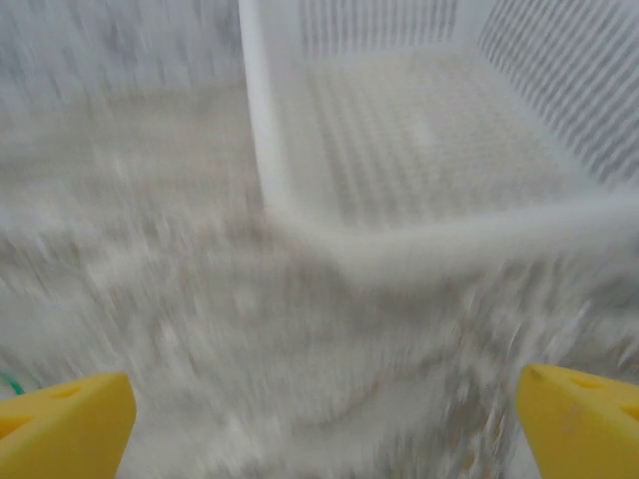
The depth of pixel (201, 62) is 42.8 cm.
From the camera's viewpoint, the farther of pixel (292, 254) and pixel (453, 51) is pixel (453, 51).
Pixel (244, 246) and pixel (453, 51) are 31.3 cm apart.
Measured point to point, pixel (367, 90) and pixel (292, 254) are 19.2 cm apart.
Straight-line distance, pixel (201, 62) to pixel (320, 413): 38.7 cm.
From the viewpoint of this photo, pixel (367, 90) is 36.8 cm away.
